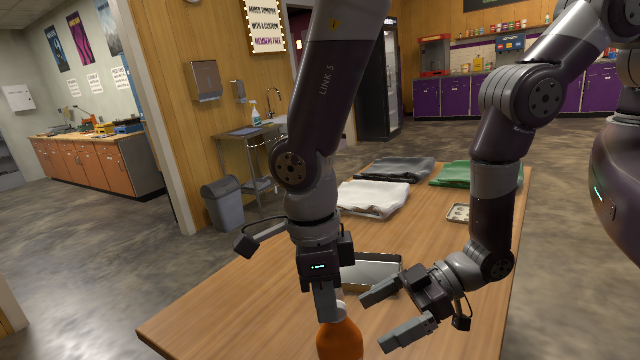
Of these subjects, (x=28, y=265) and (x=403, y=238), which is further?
(x=28, y=265)

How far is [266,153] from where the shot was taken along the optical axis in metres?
3.829

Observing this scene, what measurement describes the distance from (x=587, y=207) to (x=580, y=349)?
1602 millimetres

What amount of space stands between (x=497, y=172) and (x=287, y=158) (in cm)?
32.5

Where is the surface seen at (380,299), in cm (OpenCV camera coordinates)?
(11.4, 22.6, 59.9)

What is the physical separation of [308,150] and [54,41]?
721.6cm

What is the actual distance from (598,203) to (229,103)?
330.5 centimetres

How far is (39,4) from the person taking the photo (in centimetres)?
474.7

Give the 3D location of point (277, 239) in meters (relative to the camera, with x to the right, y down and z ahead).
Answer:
(-0.157, 0.220, 1.170)

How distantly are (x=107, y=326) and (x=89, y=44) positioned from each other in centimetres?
459.5

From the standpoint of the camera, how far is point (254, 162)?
368.3 cm

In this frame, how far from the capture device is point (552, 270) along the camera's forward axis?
6.363ft

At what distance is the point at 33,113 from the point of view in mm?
6278

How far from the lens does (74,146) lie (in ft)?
15.402

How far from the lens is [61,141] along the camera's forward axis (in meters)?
4.923

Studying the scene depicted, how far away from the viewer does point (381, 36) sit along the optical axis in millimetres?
4775

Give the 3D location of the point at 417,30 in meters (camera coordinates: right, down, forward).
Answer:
(2.069, -3.172, 6.717)

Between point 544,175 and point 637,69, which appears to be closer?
point 637,69

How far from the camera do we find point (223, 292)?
0.919 metres

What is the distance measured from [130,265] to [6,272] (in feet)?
4.103

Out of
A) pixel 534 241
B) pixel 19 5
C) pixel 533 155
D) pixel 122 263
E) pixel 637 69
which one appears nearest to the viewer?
pixel 637 69

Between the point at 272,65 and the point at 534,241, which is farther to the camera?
the point at 272,65

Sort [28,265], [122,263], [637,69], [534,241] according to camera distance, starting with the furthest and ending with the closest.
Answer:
[28,265] > [122,263] > [534,241] > [637,69]
